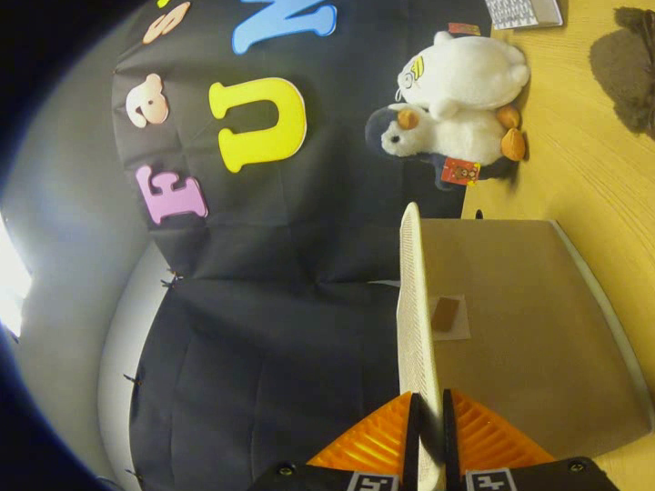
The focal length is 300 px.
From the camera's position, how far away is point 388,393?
754 mm

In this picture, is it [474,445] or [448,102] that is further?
[448,102]

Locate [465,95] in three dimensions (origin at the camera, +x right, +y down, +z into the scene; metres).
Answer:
(0.154, -0.230, 0.311)

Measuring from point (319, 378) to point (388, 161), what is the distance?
0.753m

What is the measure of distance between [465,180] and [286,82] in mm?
603

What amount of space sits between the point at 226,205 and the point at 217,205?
0.038 meters

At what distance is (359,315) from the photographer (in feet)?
3.221

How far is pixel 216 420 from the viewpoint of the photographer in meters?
0.791

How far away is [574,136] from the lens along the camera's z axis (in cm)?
20.2

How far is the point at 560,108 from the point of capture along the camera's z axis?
21.4cm

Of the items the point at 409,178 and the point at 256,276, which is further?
the point at 256,276

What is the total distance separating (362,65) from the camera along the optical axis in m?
0.604

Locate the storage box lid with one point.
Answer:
(413, 318)

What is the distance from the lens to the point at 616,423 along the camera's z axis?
87 millimetres

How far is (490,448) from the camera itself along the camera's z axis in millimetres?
68

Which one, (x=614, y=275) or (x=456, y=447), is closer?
(x=456, y=447)

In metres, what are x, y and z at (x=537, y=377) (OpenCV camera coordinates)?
(0.123, 0.094, 0.132)

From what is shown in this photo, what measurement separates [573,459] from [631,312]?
0.196m
